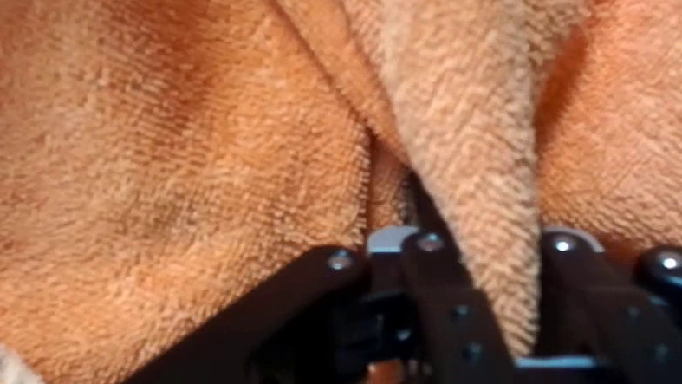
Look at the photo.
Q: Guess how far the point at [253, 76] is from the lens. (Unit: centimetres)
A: around 15.6 centimetres
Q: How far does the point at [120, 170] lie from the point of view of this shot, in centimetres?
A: around 14.6 centimetres
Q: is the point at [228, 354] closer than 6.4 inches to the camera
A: yes
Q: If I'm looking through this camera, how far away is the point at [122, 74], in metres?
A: around 0.146 metres
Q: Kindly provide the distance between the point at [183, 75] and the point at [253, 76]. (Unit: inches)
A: around 0.7 inches
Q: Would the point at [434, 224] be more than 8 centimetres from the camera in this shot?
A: yes
